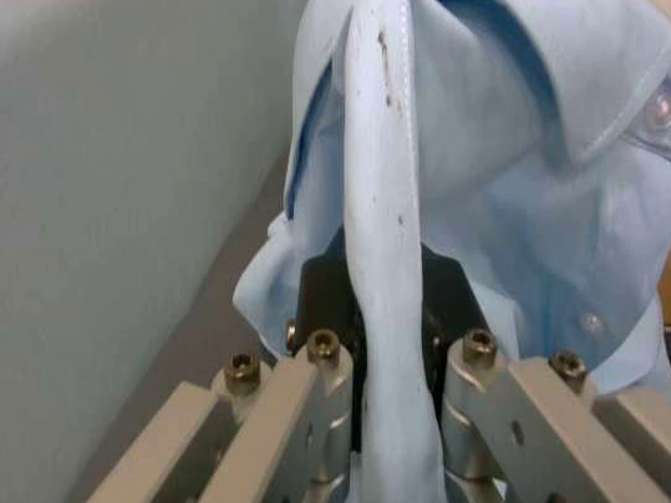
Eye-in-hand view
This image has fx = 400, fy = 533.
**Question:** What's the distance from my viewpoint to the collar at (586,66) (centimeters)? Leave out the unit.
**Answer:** 13

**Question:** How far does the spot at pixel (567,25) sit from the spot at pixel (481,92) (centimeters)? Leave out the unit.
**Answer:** 3

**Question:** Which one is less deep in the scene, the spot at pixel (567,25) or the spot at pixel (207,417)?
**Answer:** spot at pixel (207,417)

